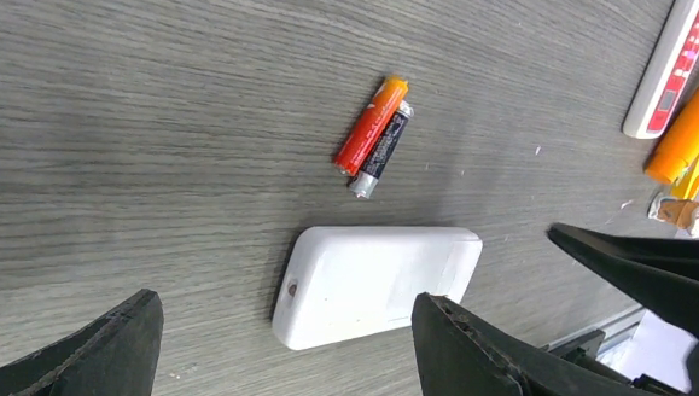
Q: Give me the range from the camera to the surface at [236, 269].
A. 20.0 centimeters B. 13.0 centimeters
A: A
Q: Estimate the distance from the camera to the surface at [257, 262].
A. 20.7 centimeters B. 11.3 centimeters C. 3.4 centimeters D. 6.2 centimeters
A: A
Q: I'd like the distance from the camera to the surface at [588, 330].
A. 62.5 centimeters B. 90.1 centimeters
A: A
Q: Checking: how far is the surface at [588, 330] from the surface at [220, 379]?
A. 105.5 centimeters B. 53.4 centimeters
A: B
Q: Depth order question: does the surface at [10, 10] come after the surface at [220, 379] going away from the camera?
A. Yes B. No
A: B
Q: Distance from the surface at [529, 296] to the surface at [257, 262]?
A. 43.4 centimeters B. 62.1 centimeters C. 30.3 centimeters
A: C
